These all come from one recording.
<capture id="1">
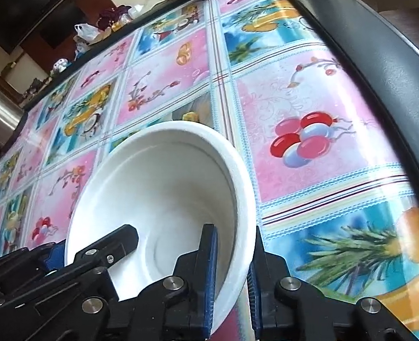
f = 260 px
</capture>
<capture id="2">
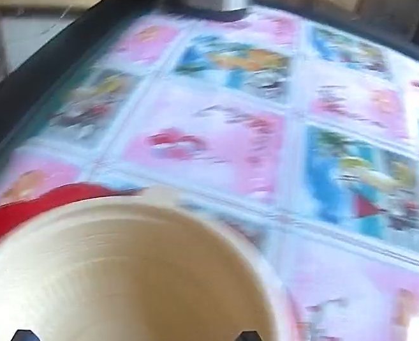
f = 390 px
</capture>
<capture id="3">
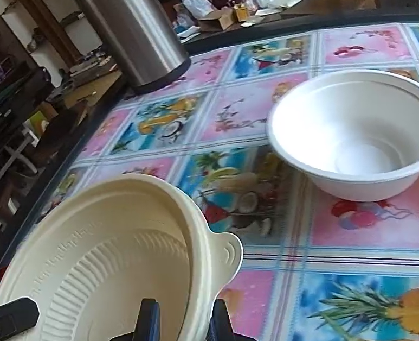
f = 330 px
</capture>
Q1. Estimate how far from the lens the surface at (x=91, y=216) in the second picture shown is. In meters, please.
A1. Roughly 0.186 m from the viewpoint.

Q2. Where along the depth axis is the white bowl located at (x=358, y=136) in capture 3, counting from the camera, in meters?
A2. It's roughly 0.301 m from the lens.

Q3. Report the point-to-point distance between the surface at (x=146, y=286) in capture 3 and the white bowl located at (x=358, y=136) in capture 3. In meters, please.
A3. It comes to 0.243 m.

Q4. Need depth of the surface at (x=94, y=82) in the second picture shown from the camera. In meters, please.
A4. Its depth is about 0.380 m.

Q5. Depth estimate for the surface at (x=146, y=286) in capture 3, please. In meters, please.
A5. The surface at (x=146, y=286) in capture 3 sits about 0.166 m away.

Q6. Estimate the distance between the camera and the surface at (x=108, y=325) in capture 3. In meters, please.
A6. The depth is 0.164 m.

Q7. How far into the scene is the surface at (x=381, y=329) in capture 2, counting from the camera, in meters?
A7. It's about 0.238 m away.

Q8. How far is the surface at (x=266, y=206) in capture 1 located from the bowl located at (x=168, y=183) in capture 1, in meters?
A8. Around 0.065 m.

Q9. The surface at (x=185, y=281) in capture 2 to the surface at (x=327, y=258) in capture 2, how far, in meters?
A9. approx 0.132 m

